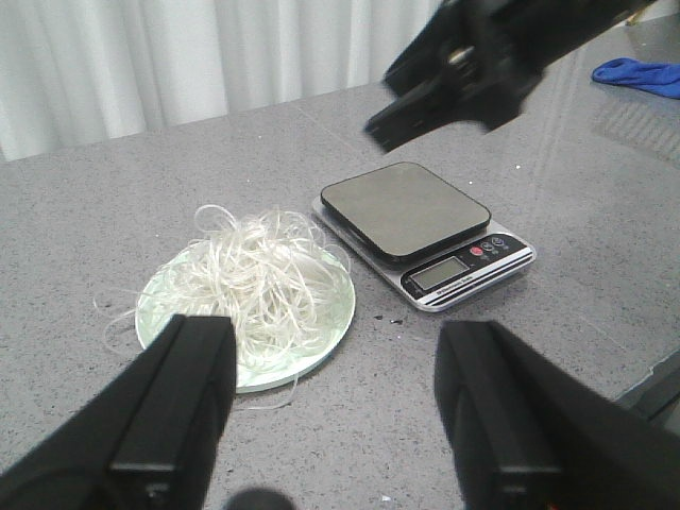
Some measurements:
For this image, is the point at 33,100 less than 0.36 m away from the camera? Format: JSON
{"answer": false}
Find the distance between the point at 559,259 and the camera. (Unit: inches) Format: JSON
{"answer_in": 20.7}
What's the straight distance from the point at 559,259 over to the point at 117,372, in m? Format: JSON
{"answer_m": 0.418}
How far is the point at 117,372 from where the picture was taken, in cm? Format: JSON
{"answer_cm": 40.7}
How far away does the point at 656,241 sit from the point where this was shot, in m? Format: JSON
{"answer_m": 0.551}
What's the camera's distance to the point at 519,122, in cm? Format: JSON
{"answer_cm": 78.9}
